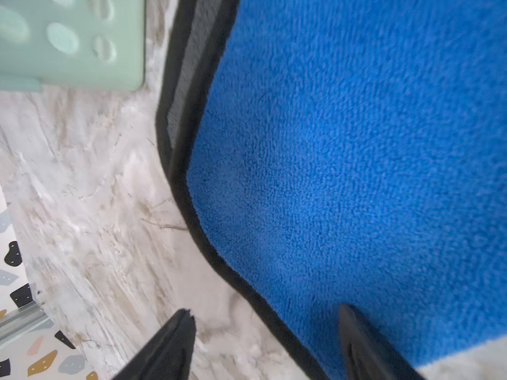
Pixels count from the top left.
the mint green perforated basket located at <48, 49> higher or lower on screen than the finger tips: Higher.
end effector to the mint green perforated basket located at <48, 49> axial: 27 millimetres.
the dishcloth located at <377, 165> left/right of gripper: Right.
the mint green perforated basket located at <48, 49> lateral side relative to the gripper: Left.
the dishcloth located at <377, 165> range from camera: 76 millimetres.
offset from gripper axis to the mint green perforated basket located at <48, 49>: Left 78 millimetres; up 97 millimetres.
